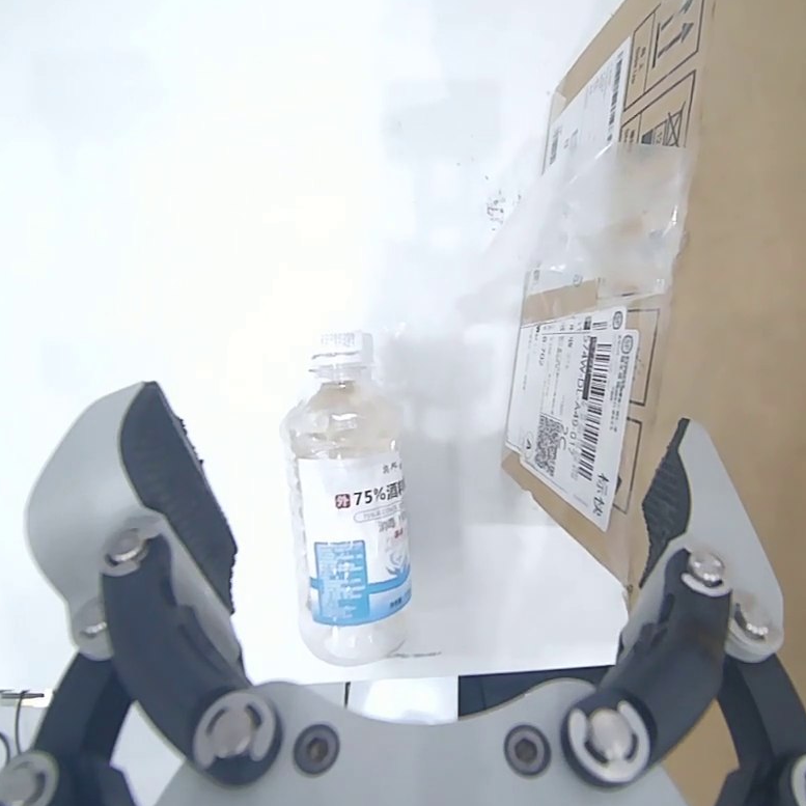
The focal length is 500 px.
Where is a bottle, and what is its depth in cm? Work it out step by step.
Position in the image: (345, 473)
Opposite edges: (336, 333), (356, 663)
Span in pixels = sqrt((356 - 336)^2 + (663 - 333)^2) = 331 px
Physical span: about 18.1 cm
Depth = focal length * physical span / span in pixels = 500 * 18.1 / 331 = 27.3 cm
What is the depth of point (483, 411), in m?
0.318
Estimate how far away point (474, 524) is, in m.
0.329
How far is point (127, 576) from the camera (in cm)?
7.5
